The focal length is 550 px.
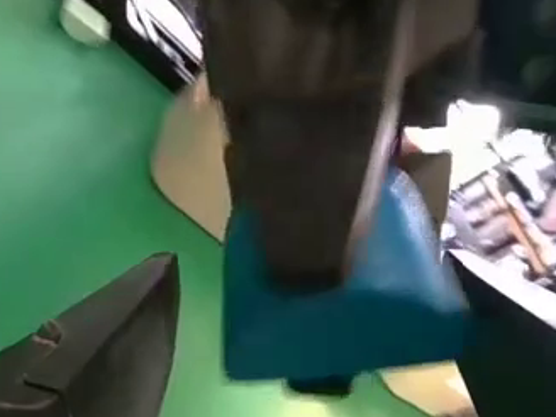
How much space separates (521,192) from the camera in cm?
379.9

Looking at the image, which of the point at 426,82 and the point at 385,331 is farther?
the point at 426,82

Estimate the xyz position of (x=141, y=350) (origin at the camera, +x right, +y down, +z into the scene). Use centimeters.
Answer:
(-2.0, 2.1, 8.0)

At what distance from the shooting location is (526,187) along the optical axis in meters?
3.824

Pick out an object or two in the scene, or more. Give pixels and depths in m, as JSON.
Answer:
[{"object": "block", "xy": [343, 300], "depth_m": 0.090}]

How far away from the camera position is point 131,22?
478 mm

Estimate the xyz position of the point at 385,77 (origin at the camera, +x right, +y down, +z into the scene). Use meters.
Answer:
(0.018, -0.023, 0.094)

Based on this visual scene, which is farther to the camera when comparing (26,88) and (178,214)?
(178,214)

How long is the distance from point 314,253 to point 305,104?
0.95 inches

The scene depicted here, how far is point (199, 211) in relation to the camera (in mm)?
426

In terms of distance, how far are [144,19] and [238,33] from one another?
429mm

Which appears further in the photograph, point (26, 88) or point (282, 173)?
point (26, 88)

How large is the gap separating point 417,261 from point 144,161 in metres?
0.360

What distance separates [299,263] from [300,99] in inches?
1.05

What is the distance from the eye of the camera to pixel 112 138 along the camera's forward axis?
0.409 metres

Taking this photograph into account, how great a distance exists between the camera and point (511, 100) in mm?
158

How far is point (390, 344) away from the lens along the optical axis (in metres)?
0.091

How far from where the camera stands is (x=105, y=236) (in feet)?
1.122
